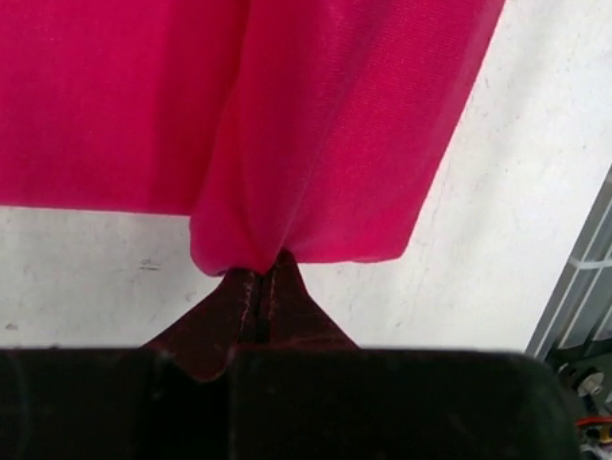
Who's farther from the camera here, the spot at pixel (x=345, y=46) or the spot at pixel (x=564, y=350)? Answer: the spot at pixel (x=564, y=350)
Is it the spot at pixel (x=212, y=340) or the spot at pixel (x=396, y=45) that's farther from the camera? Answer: the spot at pixel (x=396, y=45)
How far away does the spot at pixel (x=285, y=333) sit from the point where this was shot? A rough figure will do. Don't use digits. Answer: three inches
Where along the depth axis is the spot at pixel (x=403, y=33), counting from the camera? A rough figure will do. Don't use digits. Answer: five inches
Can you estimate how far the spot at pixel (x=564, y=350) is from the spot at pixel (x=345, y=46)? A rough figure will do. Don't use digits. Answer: ten inches
